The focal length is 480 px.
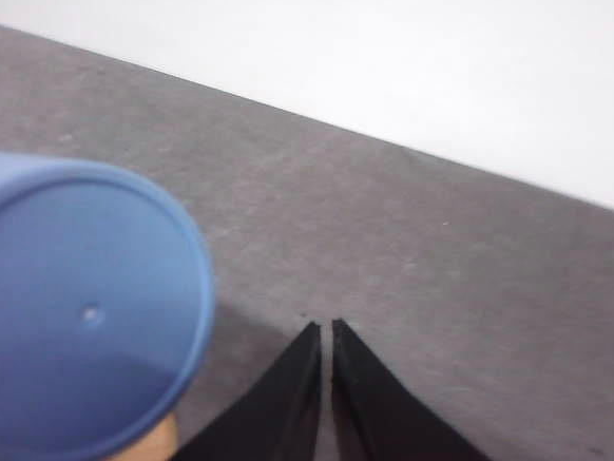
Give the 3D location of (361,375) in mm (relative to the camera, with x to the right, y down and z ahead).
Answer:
(11, 29, 94)

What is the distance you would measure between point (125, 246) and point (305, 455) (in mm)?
54

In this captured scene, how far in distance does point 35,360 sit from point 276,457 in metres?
0.050

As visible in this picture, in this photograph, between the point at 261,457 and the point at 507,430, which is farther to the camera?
the point at 507,430

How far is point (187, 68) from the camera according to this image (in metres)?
0.682

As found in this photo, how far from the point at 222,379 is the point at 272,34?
422mm

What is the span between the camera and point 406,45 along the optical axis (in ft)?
1.677

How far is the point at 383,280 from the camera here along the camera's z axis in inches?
16.40

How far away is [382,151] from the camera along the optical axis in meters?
0.575

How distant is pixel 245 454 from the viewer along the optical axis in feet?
0.231

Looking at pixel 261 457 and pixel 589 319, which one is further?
pixel 589 319

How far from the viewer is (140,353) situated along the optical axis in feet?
0.325

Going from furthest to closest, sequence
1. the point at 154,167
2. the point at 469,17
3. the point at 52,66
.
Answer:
the point at 52,66, the point at 154,167, the point at 469,17

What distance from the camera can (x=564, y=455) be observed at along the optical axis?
30.6 centimetres

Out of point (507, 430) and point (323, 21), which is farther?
point (323, 21)

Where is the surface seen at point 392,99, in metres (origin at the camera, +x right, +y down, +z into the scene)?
(0.102, -0.155, 0.558)

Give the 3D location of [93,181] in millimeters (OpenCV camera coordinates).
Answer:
(-41, -9, 95)

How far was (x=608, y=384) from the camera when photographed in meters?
0.344

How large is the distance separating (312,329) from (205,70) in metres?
0.621

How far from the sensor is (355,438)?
0.276 feet

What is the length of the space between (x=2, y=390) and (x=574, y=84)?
19.85 inches

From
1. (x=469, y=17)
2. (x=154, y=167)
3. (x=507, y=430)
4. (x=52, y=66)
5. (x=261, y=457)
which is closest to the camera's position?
(x=261, y=457)

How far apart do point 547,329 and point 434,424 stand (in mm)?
353
